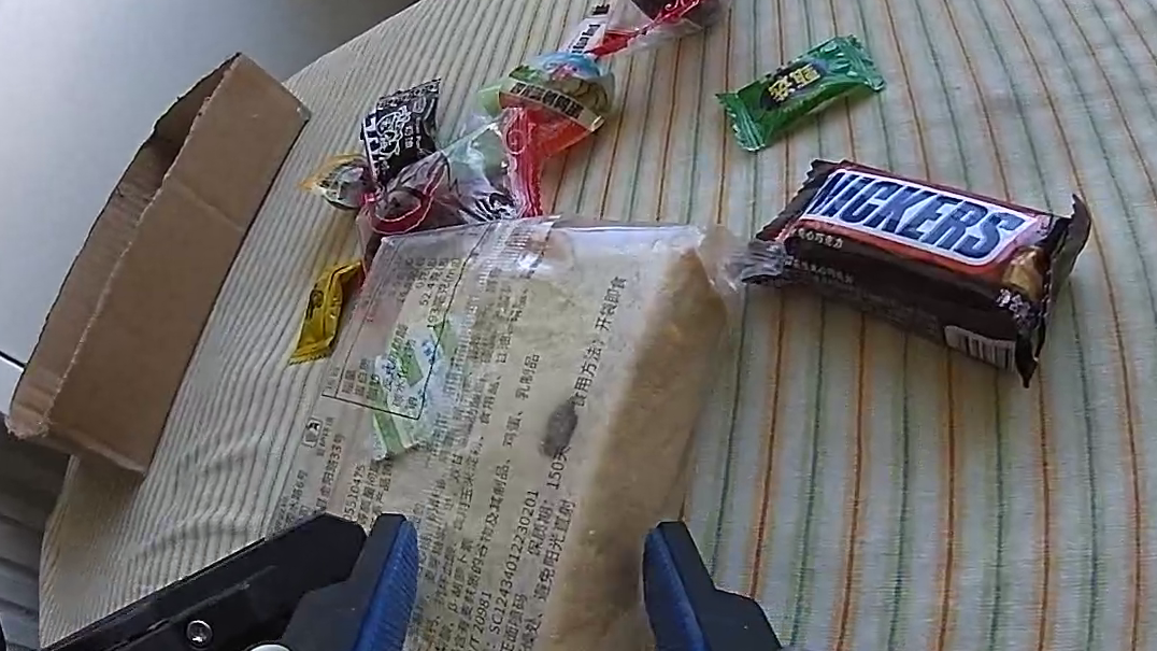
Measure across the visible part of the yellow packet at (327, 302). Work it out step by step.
Real size: about 4.1 cm
Edges: (303, 362), (344, 264)
Apparent size = sqrt((344 - 303)^2 + (362 - 264)^2) = 106 px
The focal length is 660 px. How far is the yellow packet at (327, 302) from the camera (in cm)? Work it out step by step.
Distance = focal length * real size / apparent size = 660 * 4.1 / 106 = 25.5 cm
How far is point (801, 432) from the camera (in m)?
0.12
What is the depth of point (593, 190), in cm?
19.9
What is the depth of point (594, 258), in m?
0.13
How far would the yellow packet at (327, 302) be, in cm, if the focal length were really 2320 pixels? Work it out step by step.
Distance = focal length * real size / apparent size = 2320 * 4.1 / 106 = 89.7 cm
